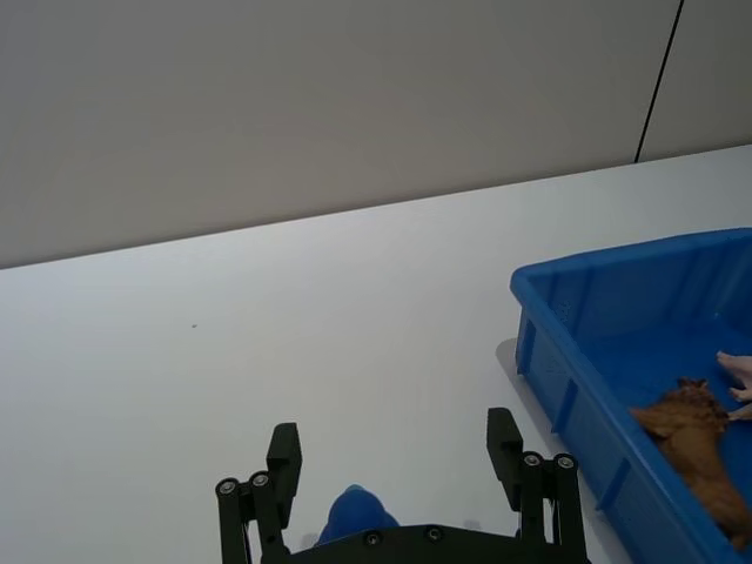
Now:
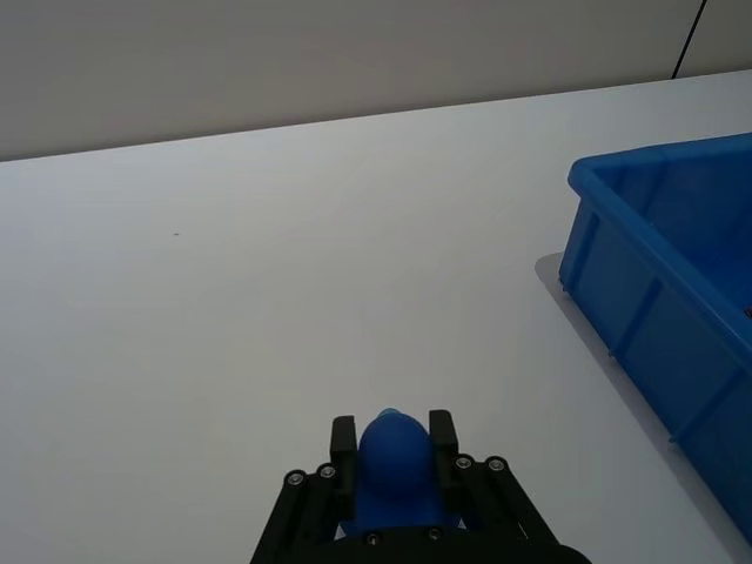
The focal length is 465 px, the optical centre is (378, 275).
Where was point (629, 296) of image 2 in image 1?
[560, 386]
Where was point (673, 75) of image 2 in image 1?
[636, 159]
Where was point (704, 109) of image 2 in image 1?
[661, 193]
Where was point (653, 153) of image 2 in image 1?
[580, 262]
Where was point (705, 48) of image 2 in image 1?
[663, 135]
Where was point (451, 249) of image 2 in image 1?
[424, 334]
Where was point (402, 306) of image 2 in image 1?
[378, 387]
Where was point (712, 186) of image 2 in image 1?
[637, 285]
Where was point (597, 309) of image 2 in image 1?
[542, 392]
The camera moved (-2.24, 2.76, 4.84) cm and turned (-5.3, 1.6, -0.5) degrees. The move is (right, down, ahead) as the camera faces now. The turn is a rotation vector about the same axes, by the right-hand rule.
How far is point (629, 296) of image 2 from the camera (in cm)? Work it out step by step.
Match in image 1: (560, 386)
Lens distortion: small
Without the rotation = (560, 386) rotated by (5.3, -1.6, 0.5) degrees = (541, 342)
Shift in x = 541 - 629 = -88 px
Pixels from centre = 541 - 378 = 163 px
Depth = (focal length · move right - pixels from centre · move ahead) / shift = (465 · (-2.24) - 163 · 4.84) / (-88) = (-1041.6 - 788.92) / (-88) = -1830.52 / (-88) = 20.8 cm
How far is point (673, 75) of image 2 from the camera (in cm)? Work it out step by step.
Match in image 1: (636, 159)
Lens distortion: small
Without the rotation = (636, 159) rotated by (5.3, -1.6, 0.5) degrees = (627, 117)
Shift in x = 627 - 673 = -46 px
Pixels from centre = 627 - 378 = 249 px
Depth = (focal length · move right - pixels from centre · move ahead) / shift = (465 · (-2.24) - 249 · 4.84) / (-46) = (-1041.6 - 1205.16) / (-46) = -2246.76 / (-46) = 48.8 cm
